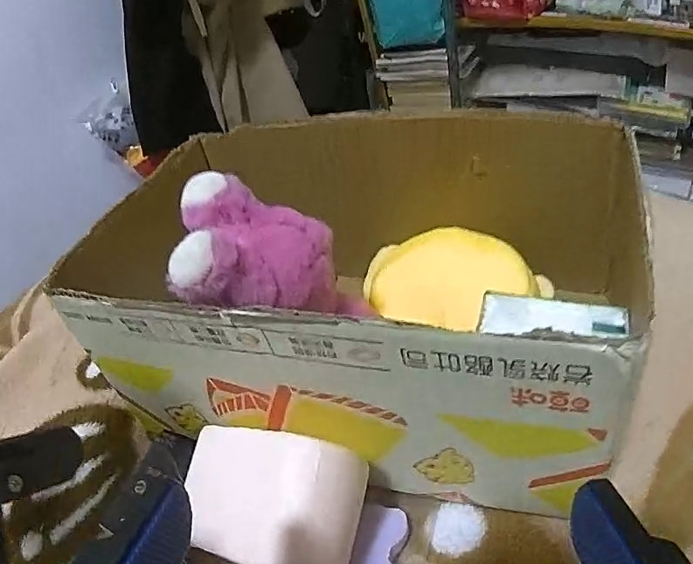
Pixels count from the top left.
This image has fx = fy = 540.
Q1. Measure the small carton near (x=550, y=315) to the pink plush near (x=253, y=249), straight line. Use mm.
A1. 107 mm

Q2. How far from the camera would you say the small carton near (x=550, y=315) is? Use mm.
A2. 179 mm

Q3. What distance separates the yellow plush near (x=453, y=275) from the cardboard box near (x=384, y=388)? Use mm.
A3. 96 mm

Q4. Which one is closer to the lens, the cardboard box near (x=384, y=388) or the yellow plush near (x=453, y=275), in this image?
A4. the cardboard box

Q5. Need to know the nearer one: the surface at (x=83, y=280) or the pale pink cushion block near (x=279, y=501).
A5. the pale pink cushion block near (x=279, y=501)

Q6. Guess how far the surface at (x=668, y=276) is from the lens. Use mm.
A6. 293 mm

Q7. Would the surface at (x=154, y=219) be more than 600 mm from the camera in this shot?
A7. no

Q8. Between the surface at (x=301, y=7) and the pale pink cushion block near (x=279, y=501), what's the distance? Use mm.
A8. 1143 mm

